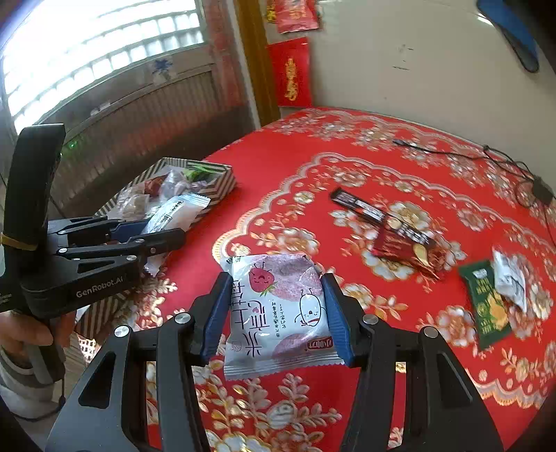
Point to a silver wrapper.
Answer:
(511, 278)

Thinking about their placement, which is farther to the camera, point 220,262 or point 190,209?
point 220,262

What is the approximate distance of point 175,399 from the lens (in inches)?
1.51

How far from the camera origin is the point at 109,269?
3.50 inches

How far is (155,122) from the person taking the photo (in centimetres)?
47.8

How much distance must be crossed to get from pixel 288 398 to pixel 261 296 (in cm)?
9.8

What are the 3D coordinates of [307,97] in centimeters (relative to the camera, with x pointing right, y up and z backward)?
(10.7, 42.6, -60.6)

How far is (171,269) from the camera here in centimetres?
23.6

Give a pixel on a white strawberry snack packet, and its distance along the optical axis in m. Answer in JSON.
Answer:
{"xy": [278, 313], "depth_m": 0.102}

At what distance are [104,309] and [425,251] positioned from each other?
36.6 centimetres

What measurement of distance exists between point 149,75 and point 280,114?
1.697 ft

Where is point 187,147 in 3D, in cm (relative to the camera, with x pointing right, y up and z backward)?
(-27.3, 25.0, -59.4)

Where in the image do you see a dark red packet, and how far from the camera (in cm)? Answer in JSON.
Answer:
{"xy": [406, 253], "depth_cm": 18.5}

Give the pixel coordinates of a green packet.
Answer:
(490, 309)

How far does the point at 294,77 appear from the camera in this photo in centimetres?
59.3

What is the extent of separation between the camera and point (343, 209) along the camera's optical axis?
260mm

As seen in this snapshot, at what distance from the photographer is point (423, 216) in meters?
0.23

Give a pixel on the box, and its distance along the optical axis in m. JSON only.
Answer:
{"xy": [222, 184], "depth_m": 0.305}

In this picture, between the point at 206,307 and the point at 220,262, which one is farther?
the point at 220,262

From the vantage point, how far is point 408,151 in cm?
34.3

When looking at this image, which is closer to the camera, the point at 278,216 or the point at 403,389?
the point at 403,389

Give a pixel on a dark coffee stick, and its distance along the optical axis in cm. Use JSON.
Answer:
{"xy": [361, 208], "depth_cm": 24.3}

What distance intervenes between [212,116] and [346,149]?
472 mm
